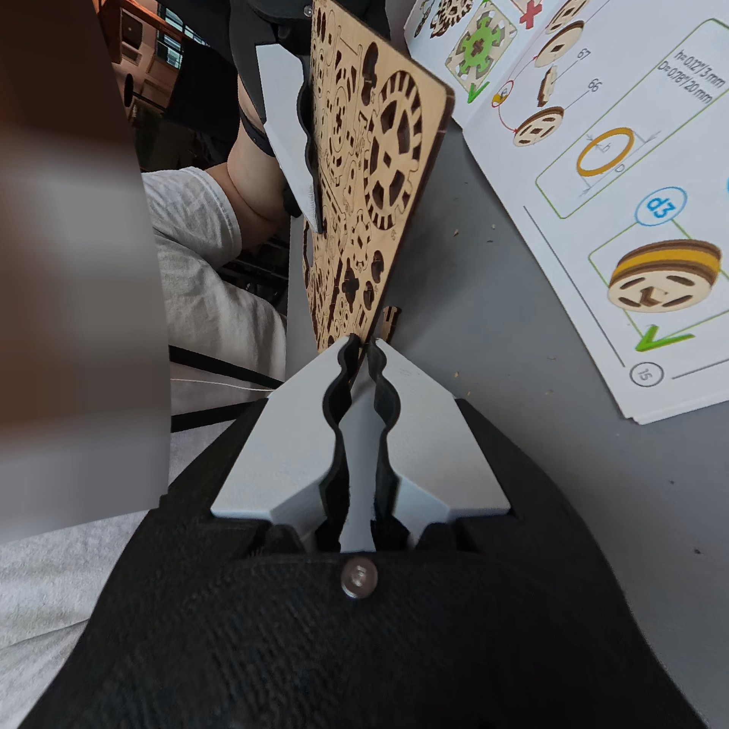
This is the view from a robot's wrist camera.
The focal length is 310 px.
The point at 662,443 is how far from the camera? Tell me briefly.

Maybe 74 millimetres.

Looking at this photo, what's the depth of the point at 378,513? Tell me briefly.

158 millimetres or so.

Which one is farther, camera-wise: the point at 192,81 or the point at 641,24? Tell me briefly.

That's the point at 192,81.

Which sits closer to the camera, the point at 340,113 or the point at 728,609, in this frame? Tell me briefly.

The point at 728,609 is nearer the lens.

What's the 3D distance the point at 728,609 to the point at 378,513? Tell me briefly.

Estimated: 120 millimetres.

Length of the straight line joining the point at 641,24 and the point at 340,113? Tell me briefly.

approx 107 millimetres

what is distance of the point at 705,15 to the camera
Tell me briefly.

Close to 79 millimetres.

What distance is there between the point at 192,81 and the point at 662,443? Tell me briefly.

Around 1595 millimetres, point to point.

